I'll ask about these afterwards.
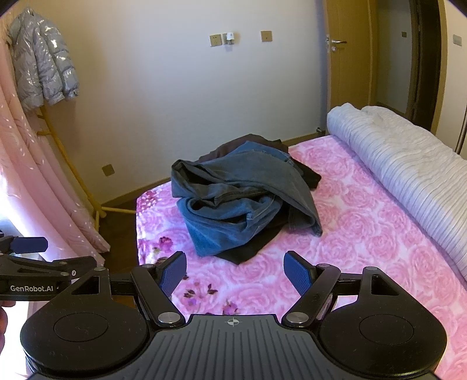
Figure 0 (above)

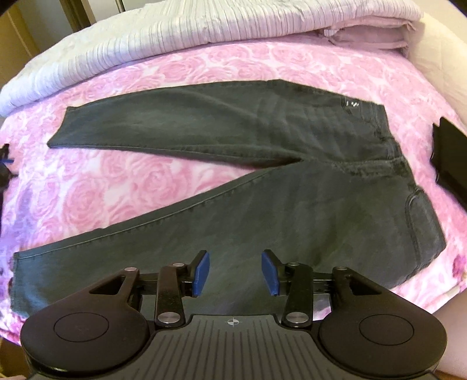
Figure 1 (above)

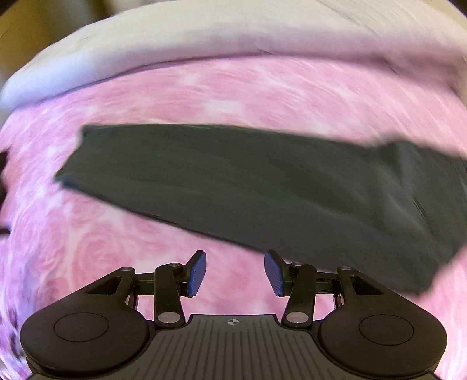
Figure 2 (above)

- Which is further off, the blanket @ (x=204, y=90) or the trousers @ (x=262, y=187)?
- The blanket is the farther one.
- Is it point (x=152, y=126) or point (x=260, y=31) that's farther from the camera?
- The more distant is point (x=260, y=31).
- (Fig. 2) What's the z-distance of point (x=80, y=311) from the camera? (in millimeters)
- Approximately 49 mm.
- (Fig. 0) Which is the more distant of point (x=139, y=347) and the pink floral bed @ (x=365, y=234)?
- The pink floral bed @ (x=365, y=234), I'd say.
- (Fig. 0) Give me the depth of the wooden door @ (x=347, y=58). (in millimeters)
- Approximately 1317 mm.
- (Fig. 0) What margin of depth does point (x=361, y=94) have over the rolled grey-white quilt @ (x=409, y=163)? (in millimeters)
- Depth difference is 1004 mm.
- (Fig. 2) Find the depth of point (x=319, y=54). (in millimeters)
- Point (x=319, y=54) sits about 468 mm away.
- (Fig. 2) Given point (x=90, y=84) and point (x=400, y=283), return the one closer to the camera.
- Point (x=400, y=283) is in front.
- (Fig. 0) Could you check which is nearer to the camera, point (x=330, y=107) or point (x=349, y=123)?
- Looks like point (x=349, y=123).
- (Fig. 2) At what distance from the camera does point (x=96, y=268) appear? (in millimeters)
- It's roughly 263 mm from the lens.
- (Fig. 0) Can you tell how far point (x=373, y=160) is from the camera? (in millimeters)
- 673 mm.
